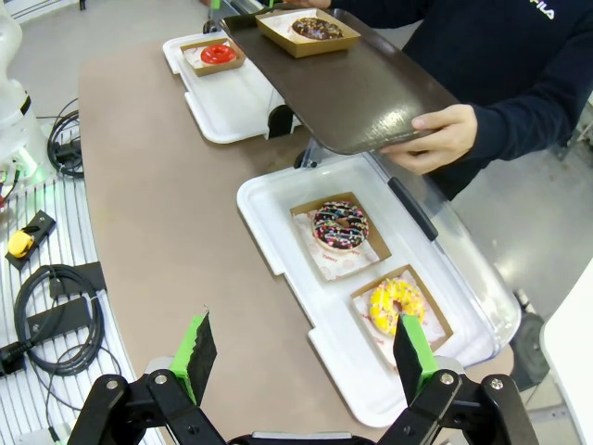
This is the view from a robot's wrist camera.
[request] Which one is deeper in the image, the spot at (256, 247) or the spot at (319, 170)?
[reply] The spot at (319, 170).
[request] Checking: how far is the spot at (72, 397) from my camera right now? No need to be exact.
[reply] About 47 centimetres.
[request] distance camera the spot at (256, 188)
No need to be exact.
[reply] About 58 centimetres.
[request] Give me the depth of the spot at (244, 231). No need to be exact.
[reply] About 56 centimetres.
